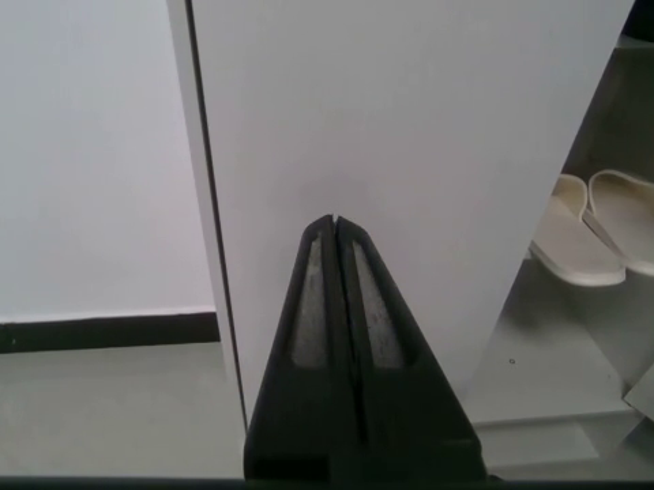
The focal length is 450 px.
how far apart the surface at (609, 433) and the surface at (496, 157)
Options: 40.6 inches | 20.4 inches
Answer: 20.4 inches
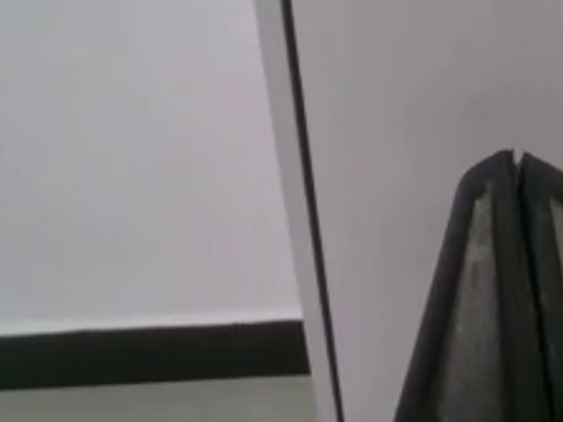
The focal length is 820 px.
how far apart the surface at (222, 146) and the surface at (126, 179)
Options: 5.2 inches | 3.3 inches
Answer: 3.3 inches
